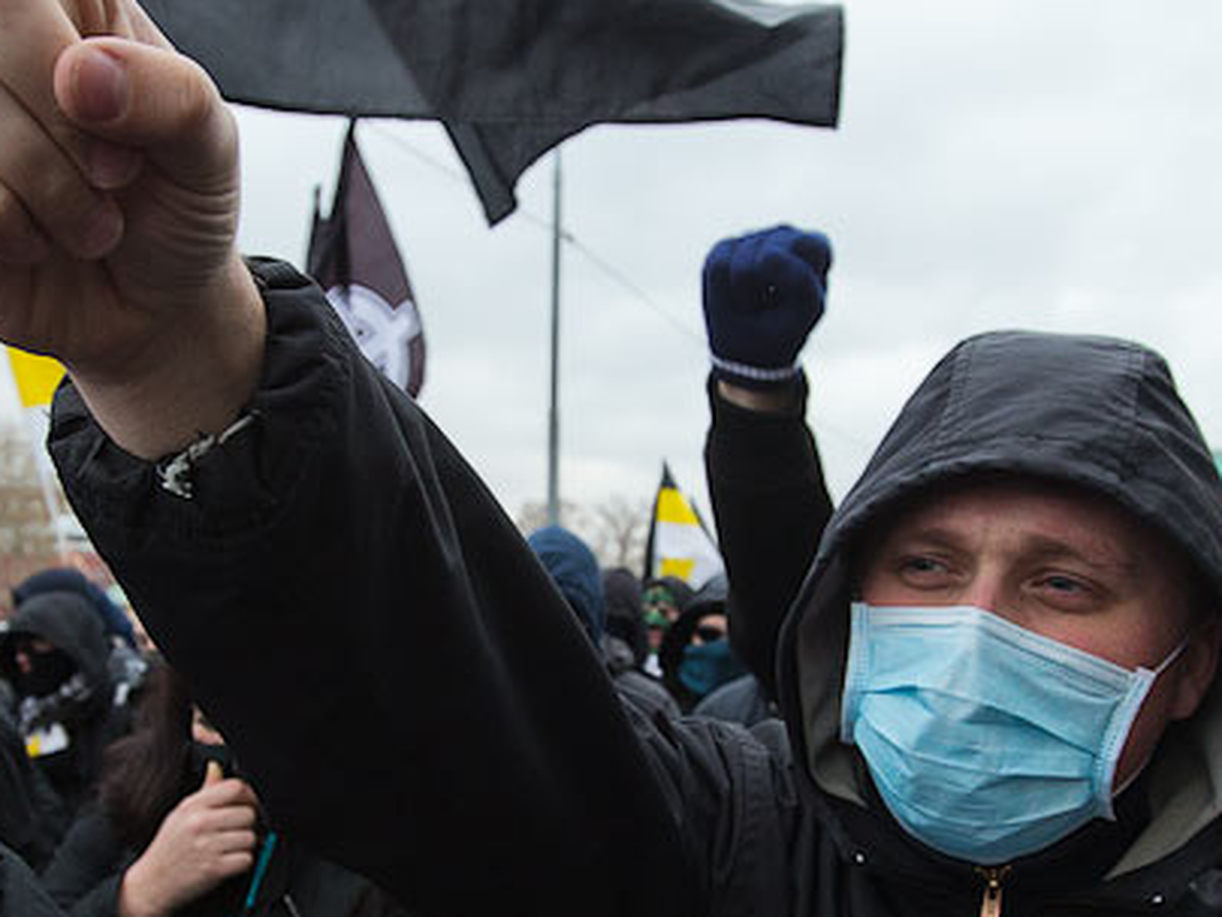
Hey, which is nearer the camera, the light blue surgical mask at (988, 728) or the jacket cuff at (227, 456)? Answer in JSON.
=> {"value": "jacket cuff"}
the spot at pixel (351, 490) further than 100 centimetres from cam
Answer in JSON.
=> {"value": false}
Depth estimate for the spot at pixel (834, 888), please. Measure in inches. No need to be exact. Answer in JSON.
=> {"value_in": 33}
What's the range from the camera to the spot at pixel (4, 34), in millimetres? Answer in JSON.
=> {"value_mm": 516}
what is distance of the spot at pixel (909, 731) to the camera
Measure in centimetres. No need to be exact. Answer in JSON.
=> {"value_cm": 80}
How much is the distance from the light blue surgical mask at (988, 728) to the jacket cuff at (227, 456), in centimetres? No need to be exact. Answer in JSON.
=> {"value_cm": 39}
